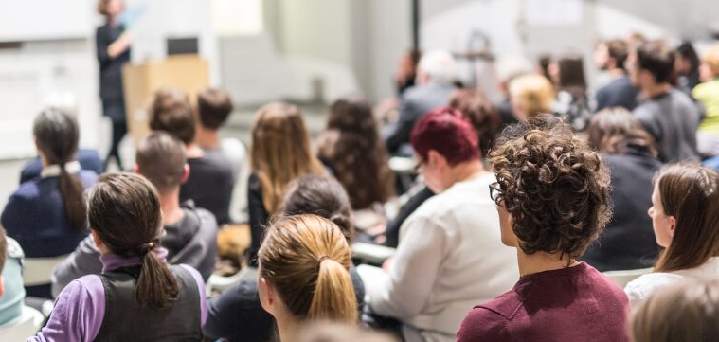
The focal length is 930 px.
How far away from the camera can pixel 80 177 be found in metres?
3.61

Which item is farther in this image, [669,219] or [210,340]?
[210,340]

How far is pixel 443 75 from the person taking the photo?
6.53m

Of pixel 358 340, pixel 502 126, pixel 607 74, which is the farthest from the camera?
pixel 607 74

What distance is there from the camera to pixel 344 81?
37.2 feet

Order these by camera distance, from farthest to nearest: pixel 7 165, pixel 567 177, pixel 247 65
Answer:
pixel 247 65 > pixel 7 165 > pixel 567 177

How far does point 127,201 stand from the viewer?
7.67ft

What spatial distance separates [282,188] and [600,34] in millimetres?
5480

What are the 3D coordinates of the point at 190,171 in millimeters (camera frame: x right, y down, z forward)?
(-774, 0, 4283)

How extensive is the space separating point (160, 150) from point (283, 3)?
352 inches

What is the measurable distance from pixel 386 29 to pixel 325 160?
6.41 m

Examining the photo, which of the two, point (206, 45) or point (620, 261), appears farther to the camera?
point (206, 45)

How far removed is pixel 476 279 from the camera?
2804mm

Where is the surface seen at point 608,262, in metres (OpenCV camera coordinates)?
(0.87, 0.32, 3.27)

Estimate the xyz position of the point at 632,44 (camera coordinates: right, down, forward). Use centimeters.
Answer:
(182, -85, 621)

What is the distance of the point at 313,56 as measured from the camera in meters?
11.7

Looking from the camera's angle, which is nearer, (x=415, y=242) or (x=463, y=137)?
(x=415, y=242)

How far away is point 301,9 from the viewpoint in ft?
38.5

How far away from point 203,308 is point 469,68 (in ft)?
25.4

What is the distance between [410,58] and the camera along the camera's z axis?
8006mm

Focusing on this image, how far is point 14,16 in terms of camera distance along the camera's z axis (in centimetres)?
844

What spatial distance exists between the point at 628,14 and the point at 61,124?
6.04m

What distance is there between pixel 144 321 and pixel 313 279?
58 centimetres
